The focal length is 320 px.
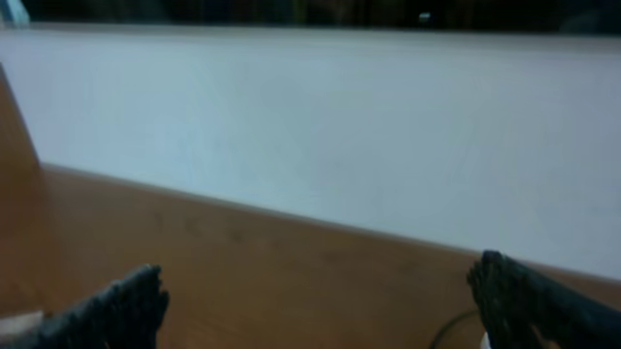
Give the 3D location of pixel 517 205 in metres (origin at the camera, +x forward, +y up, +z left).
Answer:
(0.551, -0.056, -0.371)

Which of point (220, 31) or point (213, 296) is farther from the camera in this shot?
point (220, 31)

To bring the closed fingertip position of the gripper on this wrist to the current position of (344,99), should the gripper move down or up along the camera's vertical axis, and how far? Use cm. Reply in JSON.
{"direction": "up", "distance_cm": 16.7}

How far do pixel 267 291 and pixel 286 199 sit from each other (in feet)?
0.742

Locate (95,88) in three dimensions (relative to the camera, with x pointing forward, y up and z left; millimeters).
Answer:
(732, 198, 497)

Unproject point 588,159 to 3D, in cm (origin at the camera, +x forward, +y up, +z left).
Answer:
(48.9, 2.1, -44.1)

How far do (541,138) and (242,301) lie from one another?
21.40 inches

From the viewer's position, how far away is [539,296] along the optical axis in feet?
0.223

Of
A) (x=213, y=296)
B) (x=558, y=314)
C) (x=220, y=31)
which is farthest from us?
(x=220, y=31)

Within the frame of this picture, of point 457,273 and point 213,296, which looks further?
point 457,273

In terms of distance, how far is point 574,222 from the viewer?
1.754 feet

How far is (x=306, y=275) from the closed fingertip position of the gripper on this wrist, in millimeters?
477

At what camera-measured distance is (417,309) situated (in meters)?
0.487

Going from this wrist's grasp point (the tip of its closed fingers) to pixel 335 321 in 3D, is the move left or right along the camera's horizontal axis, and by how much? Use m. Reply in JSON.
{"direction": "right", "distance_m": 0.041}

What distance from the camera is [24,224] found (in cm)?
67.1

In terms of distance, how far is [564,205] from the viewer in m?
0.528

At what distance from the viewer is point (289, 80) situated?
1.913 ft

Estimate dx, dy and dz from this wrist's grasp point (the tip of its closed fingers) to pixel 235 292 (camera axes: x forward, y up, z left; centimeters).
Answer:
(42.0, -16.1, 11.8)

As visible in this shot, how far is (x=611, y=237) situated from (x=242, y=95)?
70.1 cm

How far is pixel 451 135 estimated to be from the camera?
53.7 cm

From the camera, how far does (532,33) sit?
46.0 centimetres

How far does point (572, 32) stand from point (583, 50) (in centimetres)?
3.1

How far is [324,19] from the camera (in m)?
0.543

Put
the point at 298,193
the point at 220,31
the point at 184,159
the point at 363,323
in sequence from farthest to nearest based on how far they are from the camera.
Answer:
the point at 184,159 > the point at 298,193 > the point at 220,31 > the point at 363,323

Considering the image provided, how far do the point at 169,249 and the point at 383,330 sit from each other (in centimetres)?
41.5

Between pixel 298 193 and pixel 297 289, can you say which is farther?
pixel 298 193

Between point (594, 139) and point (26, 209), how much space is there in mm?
1122
